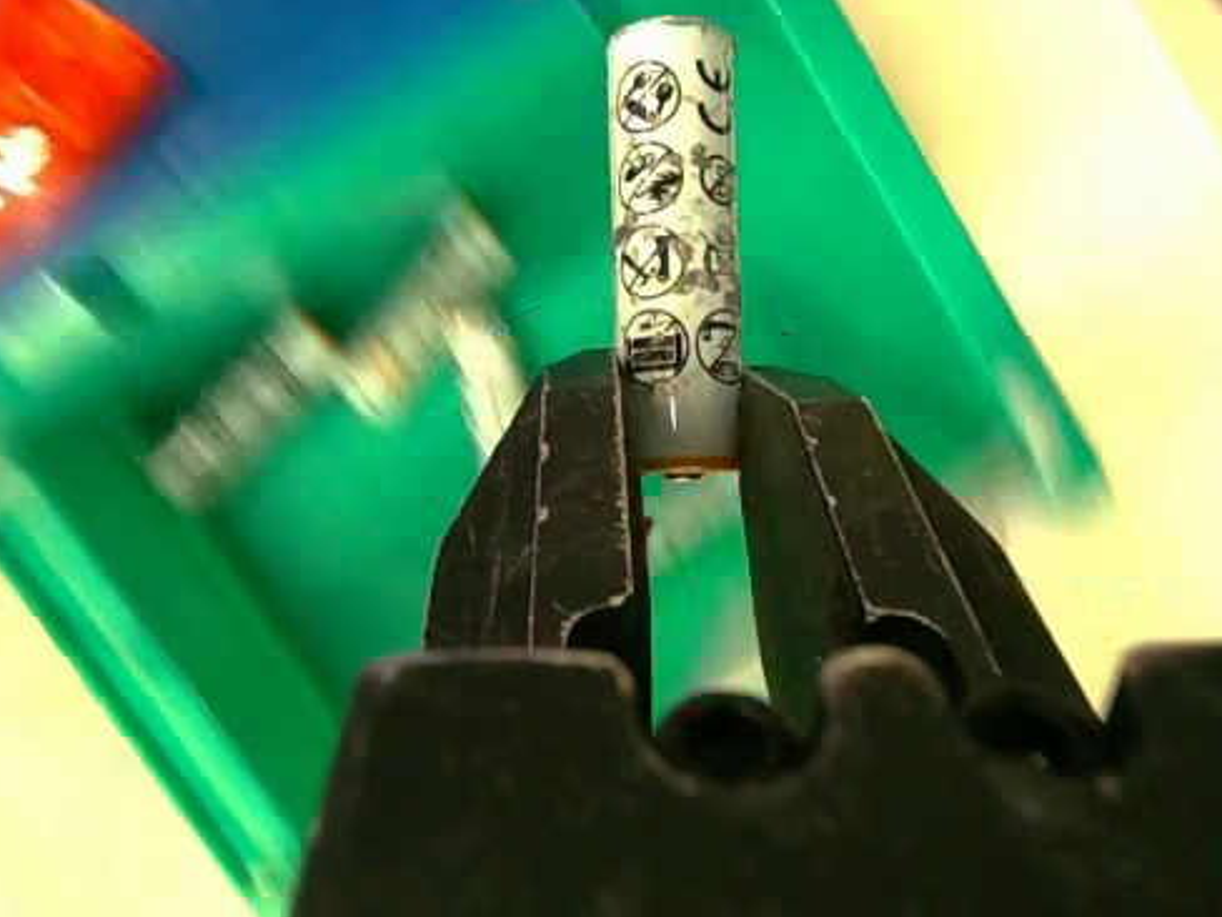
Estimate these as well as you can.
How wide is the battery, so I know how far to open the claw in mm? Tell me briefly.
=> 13mm or so.
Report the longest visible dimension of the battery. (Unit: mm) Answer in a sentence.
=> It's 48mm long.
